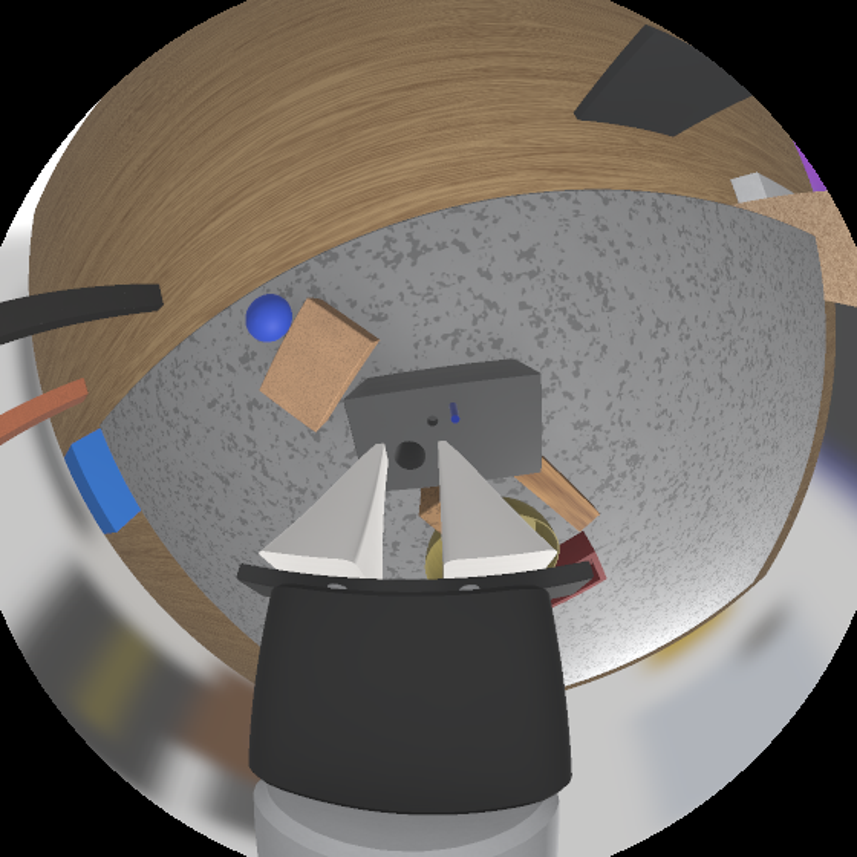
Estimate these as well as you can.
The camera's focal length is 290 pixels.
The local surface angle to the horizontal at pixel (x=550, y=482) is 1 deg.
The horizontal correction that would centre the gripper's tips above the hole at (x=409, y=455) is 3.2 centimeters.
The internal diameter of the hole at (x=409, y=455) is 2.1 centimeters.
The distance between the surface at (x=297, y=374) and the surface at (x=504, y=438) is 15.9 centimeters.
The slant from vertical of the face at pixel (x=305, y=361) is 90 deg.
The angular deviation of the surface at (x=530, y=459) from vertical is 90 deg.
